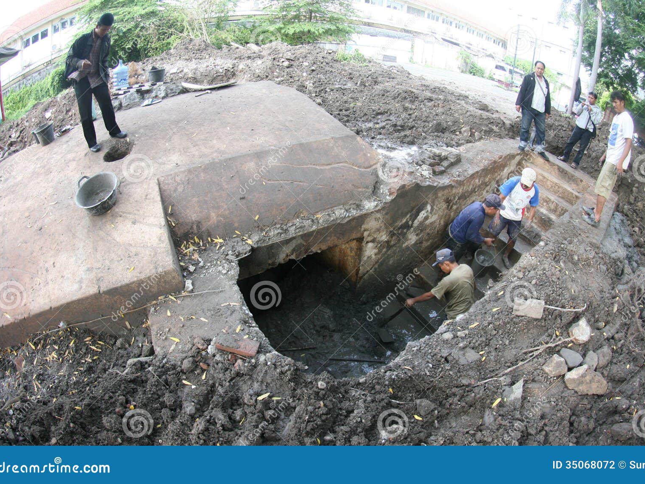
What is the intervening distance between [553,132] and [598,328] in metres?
5.06

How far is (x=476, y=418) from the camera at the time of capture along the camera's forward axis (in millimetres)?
3561

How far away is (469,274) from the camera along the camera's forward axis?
16.0 ft

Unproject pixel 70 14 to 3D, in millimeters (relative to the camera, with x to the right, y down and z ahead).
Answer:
(-8647, -7827, 14959)

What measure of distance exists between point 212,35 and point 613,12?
1121 centimetres

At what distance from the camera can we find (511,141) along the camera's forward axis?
707 cm

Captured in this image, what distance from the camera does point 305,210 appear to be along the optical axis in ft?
16.0

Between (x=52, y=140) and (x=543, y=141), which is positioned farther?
(x=543, y=141)

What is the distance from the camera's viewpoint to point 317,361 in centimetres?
538

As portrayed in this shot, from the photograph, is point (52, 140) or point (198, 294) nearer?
point (198, 294)

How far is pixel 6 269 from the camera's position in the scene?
4073 mm

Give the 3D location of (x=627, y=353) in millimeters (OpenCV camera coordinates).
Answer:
(2868, 1048, 4000)

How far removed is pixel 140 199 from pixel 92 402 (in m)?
1.97

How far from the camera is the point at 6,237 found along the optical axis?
427 cm

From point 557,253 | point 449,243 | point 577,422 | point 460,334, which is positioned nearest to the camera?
point 577,422

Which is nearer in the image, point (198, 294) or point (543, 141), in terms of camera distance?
point (198, 294)

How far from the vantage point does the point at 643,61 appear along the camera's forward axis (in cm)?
1215

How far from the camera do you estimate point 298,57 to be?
874 cm

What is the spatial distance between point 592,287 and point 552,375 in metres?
1.44

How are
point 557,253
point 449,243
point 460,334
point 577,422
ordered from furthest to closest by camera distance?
1. point 449,243
2. point 557,253
3. point 460,334
4. point 577,422

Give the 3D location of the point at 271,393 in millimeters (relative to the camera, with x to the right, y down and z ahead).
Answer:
(-397, 1185, 3374)

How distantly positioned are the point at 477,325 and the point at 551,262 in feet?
4.30

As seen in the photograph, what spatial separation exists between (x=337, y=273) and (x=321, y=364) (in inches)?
56.7
